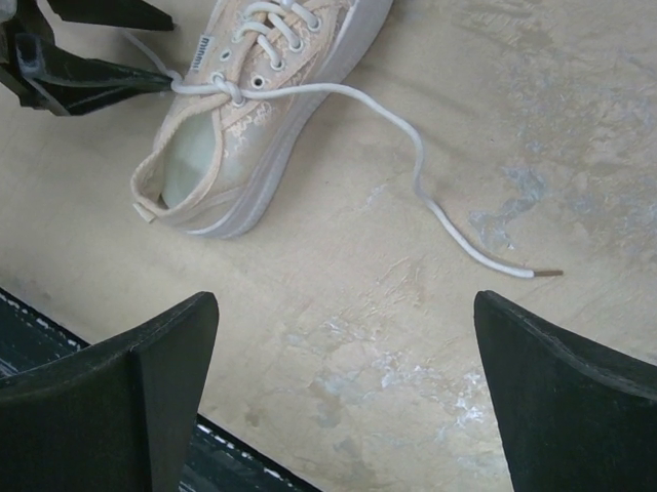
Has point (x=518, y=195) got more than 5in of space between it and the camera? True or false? True.
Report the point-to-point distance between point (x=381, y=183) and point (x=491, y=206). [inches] Point (x=381, y=183) and point (x=491, y=206) sit about 3.0in from each other.
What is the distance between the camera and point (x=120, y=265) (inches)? The distance between the lens and point (x=120, y=265) is 15.2in.
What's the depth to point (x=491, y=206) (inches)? The range from the camera to point (x=491, y=206) is 11.6in.
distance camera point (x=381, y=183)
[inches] The camera is separated from point (x=381, y=183) by 12.4in.
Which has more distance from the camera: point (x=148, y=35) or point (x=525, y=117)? In this photo, of point (x=525, y=117) and point (x=148, y=35), the more distant one is point (x=148, y=35).
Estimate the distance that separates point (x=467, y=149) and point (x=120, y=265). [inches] Point (x=467, y=149) and point (x=120, y=265) are 11.7in apart.
